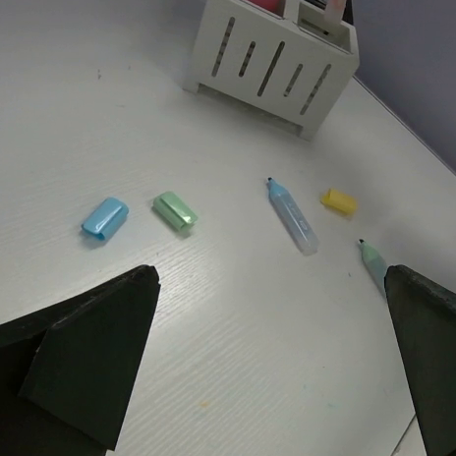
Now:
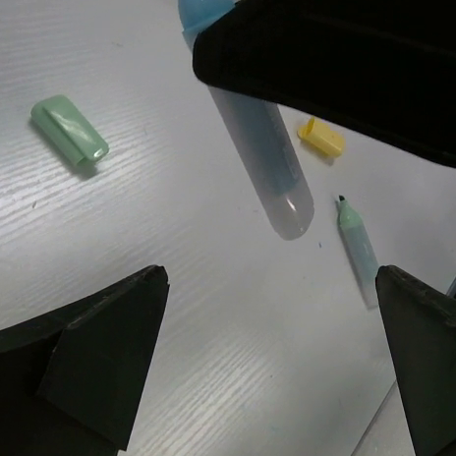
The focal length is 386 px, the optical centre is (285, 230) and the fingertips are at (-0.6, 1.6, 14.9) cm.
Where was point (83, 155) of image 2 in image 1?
[183, 222]
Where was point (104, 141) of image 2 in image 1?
[195, 213]
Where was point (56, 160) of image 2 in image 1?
[167, 229]
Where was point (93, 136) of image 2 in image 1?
[189, 212]
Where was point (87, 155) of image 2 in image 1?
[186, 221]
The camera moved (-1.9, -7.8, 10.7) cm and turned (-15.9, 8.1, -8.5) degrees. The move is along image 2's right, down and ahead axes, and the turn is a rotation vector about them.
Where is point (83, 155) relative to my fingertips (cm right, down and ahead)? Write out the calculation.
Same point in image 1: (183, 222)
Lens distortion: small
Without the rotation = (183, 222) rotated by (15.9, -8.1, 8.5) degrees = (126, 87)
Disparity in y = 87 - 155 = -68 px
Pixels from centre = 87 - 230 = -143 px
Depth = (focal length * move down - pixels from centre * move ahead) / disparity = (386 * (-7.8) - (-143) * 10.7) / (-68) = (-3010.8 - (-1530.1)) / (-68) = -1480.7 / (-68) = 21.8 cm
Right of the camera: about -11.6 cm
Down from the camera: about -4.3 cm
From the fingertips = (right, down, depth) - fingertips = (-11.6, -4.3, 21.8) - (-0.6, 1.6, 14.9) = (-11.0, -5.9, 6.9) cm
Between the fingers? no
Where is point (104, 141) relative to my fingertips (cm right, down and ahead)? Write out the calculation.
Same point in image 1: (195, 213)
Lens distortion: small
Without the rotation = (195, 213) rotated by (15.9, -8.1, 8.5) degrees = (140, 79)
Disparity in y = 79 - 141 = -62 px
Pixels from centre = 79 - 230 = -151 px
Depth = (focal length * move down - pixels from centre * move ahead) / disparity = (386 * (-7.8) - (-151) * 10.7) / (-62) = (-3010.8 - (-1615.7)) / (-62) = -1395.1 / (-62) = 22.5 cm
Right of the camera: about -10.6 cm
Down from the camera: about -5.3 cm
From the fingertips = (right, down, depth) - fingertips = (-10.6, -5.3, 22.5) - (-0.6, 1.6, 14.9) = (-10.0, -6.9, 7.6) cm
Between the fingers? no
